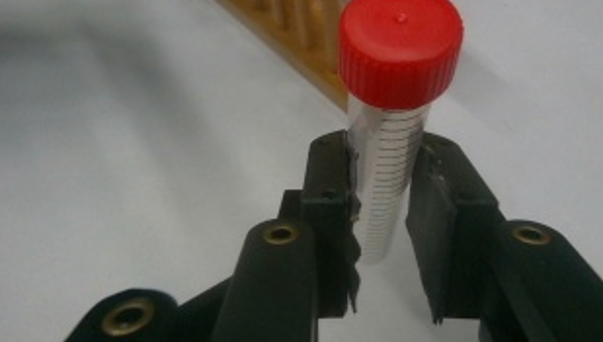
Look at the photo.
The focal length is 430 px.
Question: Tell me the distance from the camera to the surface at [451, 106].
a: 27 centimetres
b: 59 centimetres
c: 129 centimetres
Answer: a

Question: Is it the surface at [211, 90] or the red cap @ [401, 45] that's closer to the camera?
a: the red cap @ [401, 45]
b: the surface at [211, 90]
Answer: a

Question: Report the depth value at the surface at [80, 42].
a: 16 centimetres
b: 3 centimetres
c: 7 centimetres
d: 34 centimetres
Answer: d

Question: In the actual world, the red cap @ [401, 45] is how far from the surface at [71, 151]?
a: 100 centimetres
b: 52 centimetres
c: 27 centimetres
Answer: c

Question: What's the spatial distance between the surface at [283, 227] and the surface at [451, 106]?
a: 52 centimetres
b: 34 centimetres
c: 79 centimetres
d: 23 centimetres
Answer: d

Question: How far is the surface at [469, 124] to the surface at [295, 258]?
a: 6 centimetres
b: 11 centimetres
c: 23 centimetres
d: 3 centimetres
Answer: c

